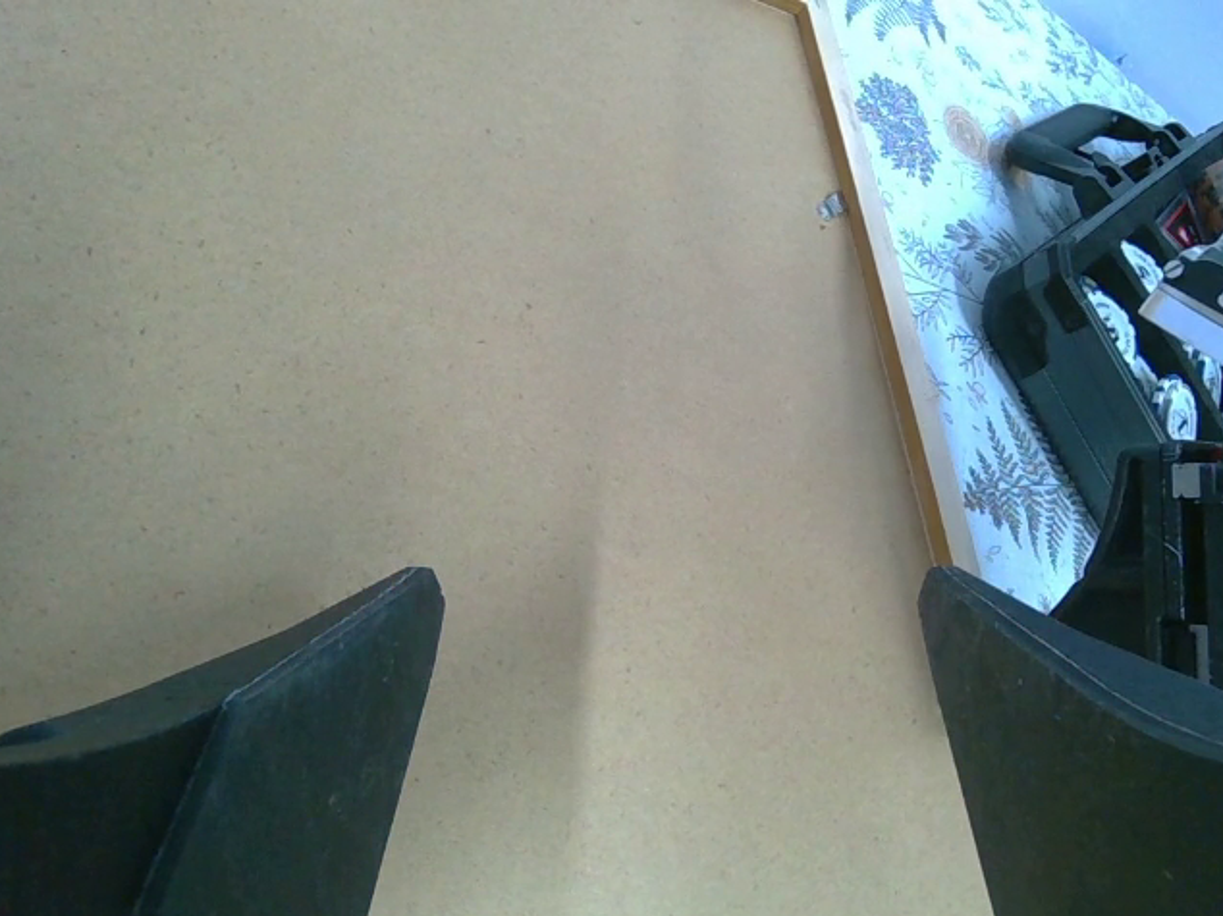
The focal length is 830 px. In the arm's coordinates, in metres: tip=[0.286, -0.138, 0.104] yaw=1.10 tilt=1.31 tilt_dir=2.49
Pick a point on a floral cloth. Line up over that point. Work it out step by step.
Floral cloth: pixel (961, 66)
Going straight down, the gripper lands at: (503, 644)
Gap right in the picture ≈ 0.243 m
Gap up in the picture ≈ 0.354 m
Picture right, in the arm's axes = (cos(yaw), sin(yaw)) = (cos(1.10), sin(1.10)) = (0.454, 0.891)
Picture up, in the arm's axes = (-sin(yaw), cos(yaw)) = (-0.891, 0.454)
Move = gap right × picture right + gap up × picture up = 0.243 × (0.454, 0.891) + 0.354 × (-0.891, 0.454) = (-0.205, 0.377) m
New position = tip + move = (0.286, -0.138) + (-0.205, 0.377) = (0.081, 0.239) m
Distance to move = √((-0.205)² + 0.377²) = 0.429 m
Lined up before the move (within 0.02 m)? 0.429 ≥ 0.02, so no
